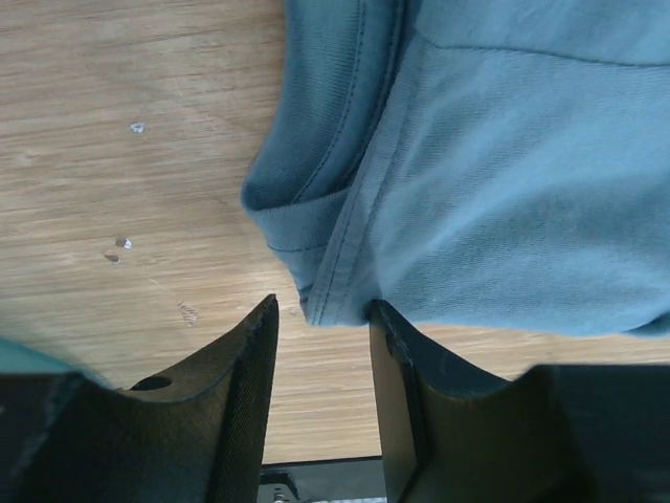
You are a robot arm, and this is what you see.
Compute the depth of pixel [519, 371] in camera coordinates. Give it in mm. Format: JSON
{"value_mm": 241}
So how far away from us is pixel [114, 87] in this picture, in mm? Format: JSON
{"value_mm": 112}
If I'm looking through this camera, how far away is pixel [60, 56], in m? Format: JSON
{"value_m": 0.106}
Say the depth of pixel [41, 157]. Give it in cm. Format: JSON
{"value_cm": 12.7}
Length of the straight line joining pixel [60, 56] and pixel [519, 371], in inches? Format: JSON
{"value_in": 10.1}
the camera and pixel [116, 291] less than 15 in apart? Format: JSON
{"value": true}
